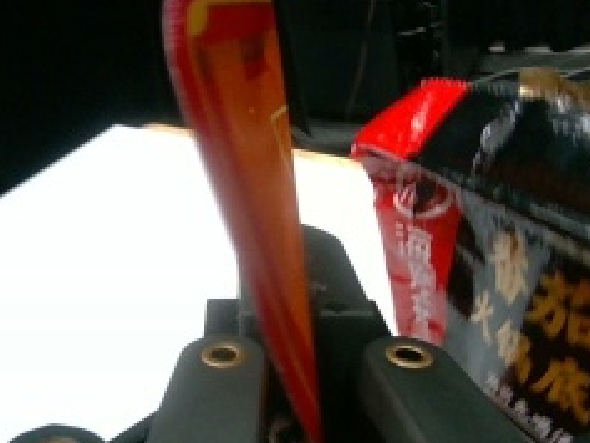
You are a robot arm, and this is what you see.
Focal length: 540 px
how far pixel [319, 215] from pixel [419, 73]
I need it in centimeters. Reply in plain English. I get 153.3 centimetres.
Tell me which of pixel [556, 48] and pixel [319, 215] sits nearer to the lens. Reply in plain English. The nearer one is pixel [319, 215].
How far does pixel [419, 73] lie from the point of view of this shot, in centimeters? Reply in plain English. It's about 191.0 centimetres away.
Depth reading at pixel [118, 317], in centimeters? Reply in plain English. About 45.0 centimetres from the camera.
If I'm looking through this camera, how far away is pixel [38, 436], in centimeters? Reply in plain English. Approximately 5.7 centimetres.
